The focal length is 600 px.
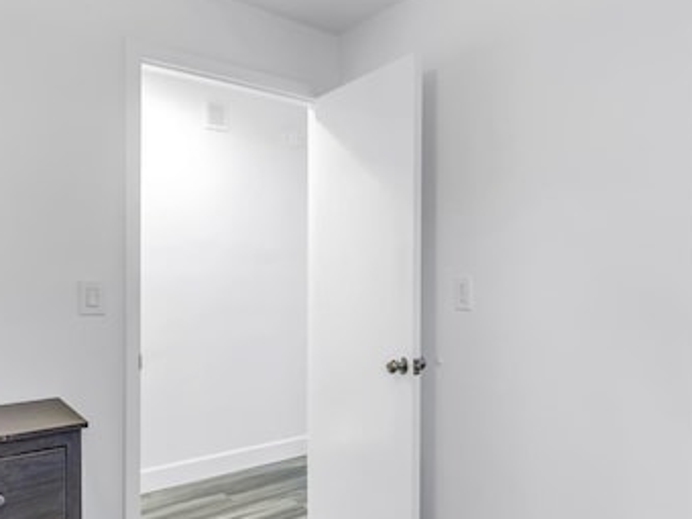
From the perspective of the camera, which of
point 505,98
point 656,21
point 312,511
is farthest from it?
point 312,511

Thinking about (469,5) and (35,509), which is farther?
(469,5)

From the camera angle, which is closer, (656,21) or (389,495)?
(656,21)

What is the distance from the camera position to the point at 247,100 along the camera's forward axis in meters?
4.22

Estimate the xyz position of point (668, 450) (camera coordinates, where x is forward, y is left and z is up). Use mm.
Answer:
(1500, -903, -535)

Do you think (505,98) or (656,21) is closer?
(656,21)

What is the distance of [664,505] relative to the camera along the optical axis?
1.50 metres

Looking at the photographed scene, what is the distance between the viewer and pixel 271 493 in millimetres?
3533

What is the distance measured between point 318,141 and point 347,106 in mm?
320

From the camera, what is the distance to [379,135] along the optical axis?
96.5 inches

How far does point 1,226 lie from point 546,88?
6.23 ft

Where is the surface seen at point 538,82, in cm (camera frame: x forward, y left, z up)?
(200, -66, 59)

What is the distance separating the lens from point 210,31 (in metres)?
2.74

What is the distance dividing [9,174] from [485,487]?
1.99 meters

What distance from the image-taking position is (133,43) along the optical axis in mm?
2569

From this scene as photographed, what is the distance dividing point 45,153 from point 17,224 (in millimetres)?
270

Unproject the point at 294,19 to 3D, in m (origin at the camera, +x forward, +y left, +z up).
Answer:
(2.94, 0.20, 1.07)

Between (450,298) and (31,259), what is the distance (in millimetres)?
1491

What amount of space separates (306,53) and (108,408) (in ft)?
5.82

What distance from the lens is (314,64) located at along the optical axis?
119 inches

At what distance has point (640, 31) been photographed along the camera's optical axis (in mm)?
1672

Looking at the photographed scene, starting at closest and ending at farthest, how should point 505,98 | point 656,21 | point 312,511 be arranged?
point 656,21
point 505,98
point 312,511

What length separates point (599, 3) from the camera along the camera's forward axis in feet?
5.92
